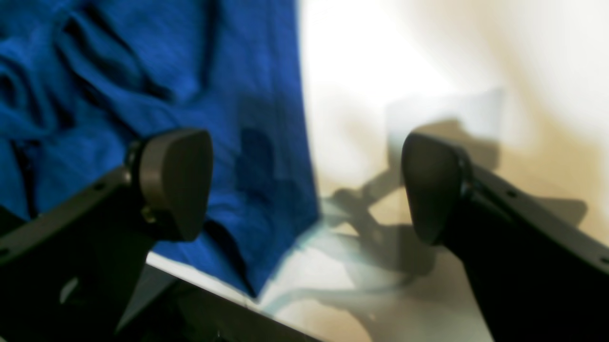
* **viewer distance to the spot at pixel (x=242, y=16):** 111 mm
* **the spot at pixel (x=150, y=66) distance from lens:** 138 mm
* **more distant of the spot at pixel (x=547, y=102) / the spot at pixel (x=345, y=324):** The spot at pixel (x=345, y=324)
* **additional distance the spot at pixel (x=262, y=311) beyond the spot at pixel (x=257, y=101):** 76 mm
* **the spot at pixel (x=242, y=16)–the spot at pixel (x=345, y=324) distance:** 187 mm
